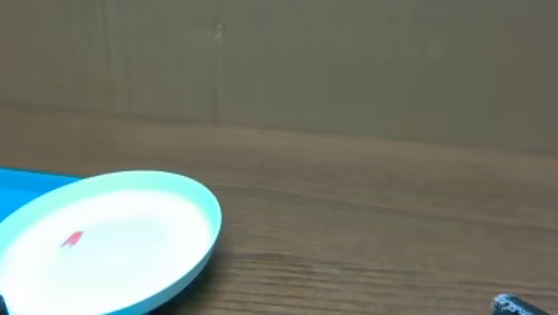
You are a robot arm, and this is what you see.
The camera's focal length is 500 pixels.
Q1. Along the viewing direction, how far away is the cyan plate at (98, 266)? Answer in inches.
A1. 14.7

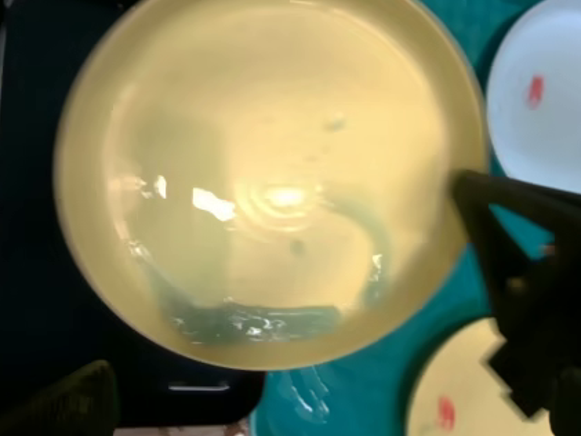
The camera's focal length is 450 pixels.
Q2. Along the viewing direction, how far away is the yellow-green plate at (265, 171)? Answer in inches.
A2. 8.4

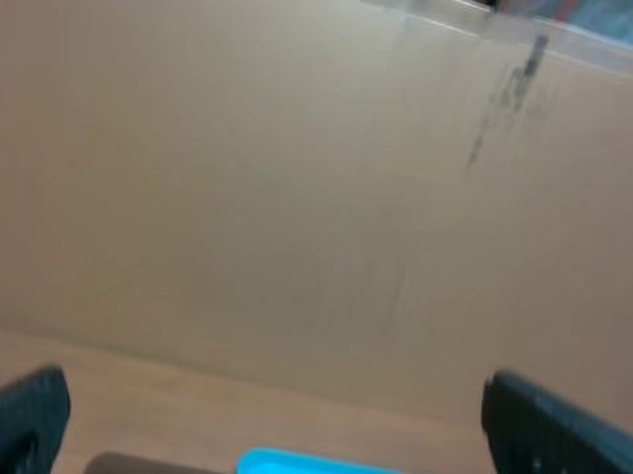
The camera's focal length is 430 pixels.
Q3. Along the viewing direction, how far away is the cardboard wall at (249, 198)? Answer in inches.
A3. 29.4

